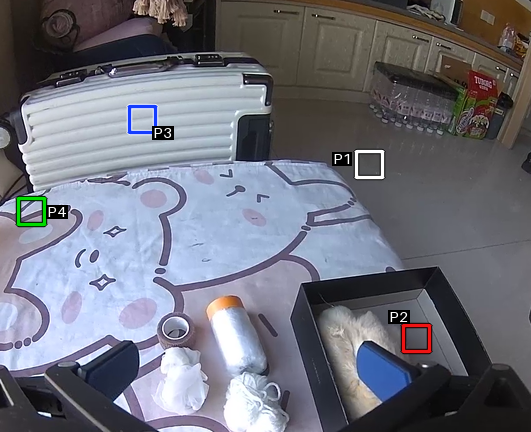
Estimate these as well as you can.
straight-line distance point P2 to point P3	55.8 cm.
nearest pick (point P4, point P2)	Point P2.
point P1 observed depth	109.3 cm.
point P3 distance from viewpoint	54.9 cm.
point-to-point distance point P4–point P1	99.2 cm.
